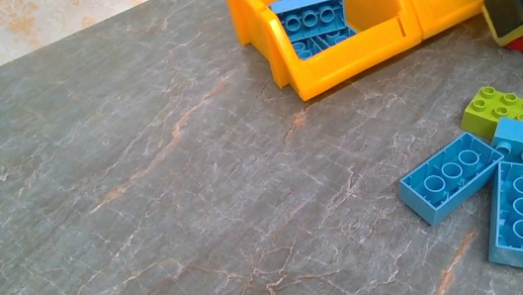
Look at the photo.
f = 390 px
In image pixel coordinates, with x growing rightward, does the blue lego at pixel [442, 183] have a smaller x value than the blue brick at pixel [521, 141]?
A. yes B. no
A
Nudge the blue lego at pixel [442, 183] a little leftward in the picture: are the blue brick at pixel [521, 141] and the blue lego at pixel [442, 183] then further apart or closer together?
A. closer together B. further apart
B
